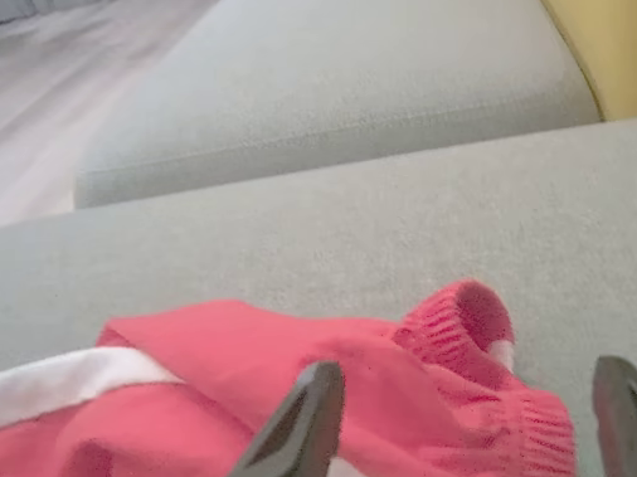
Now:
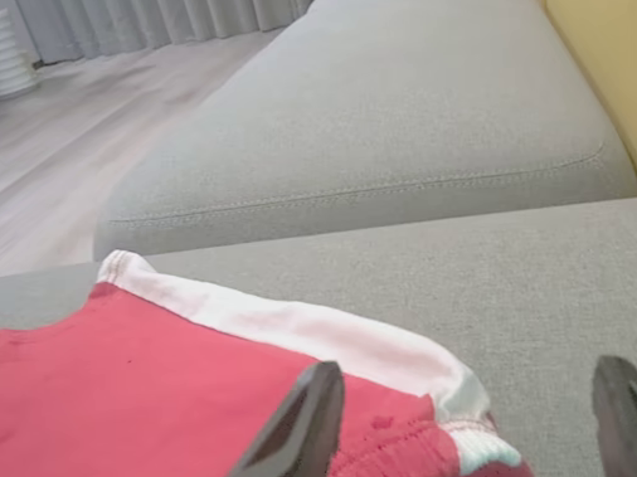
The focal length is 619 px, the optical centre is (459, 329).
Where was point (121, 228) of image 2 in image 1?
[100, 178]
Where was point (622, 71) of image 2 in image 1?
[581, 2]
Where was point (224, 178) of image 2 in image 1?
[197, 125]
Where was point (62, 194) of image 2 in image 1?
[30, 156]
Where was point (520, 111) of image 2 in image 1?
[483, 46]
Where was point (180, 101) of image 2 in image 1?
[142, 54]
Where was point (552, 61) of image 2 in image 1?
out of view
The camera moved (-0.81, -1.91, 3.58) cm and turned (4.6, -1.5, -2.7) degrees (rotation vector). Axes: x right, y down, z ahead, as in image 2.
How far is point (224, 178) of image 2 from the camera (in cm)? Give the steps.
Match in image 1: (197, 125)
Lens distortion: small
Without the rotation = (197, 125) rotated by (-4.6, 1.5, 2.7) degrees = (230, 169)
Shift in y = 169 - 178 = -9 px, too small to triangulate
Depth: about 61.1 cm
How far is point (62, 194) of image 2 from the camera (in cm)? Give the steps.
Match in image 1: (30, 156)
Lens distortion: small
Without the rotation = (30, 156) rotated by (-4.6, 1.5, 2.7) degrees = (69, 192)
Shift in x = 69 - 62 = 7 px, too small to triangulate
Depth: about 170.1 cm
